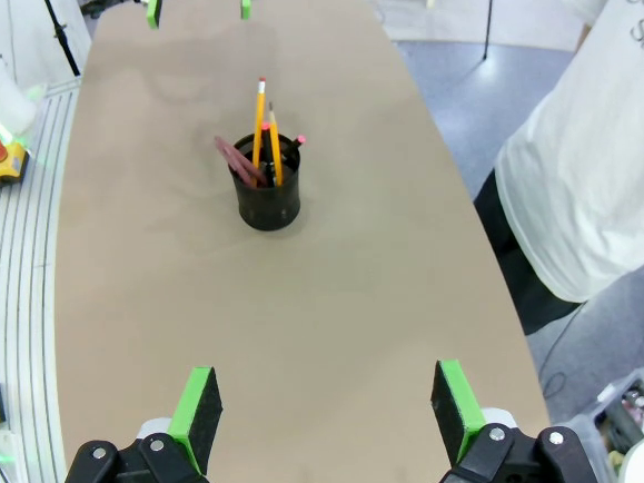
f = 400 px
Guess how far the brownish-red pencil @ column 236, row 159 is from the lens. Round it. 17 in
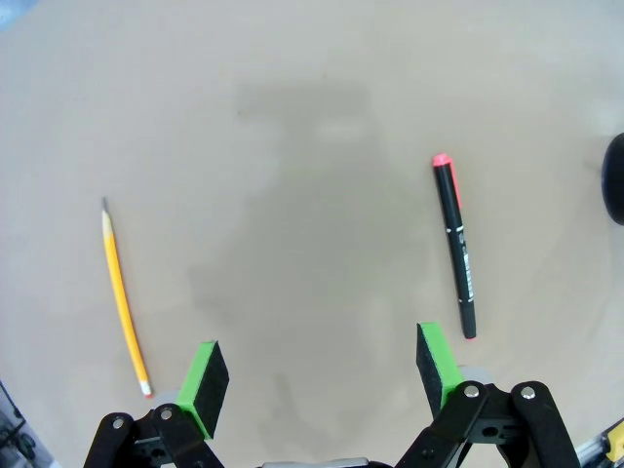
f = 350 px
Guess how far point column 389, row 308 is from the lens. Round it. 9 in
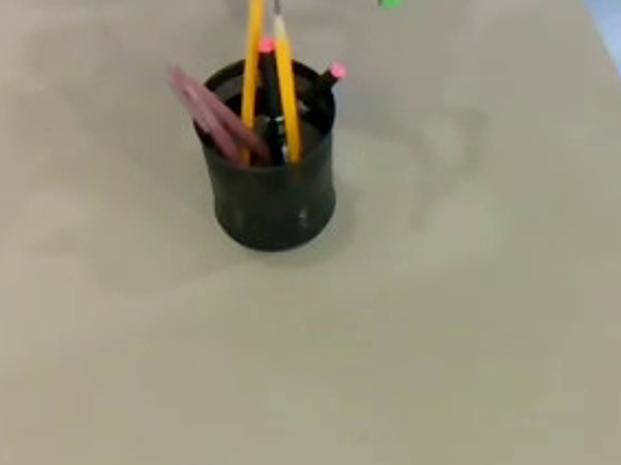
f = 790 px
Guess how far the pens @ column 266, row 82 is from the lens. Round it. 19 in
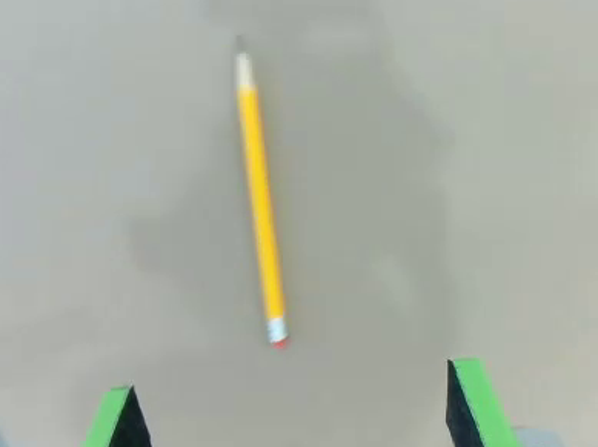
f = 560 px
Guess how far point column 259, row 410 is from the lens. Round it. 12 in
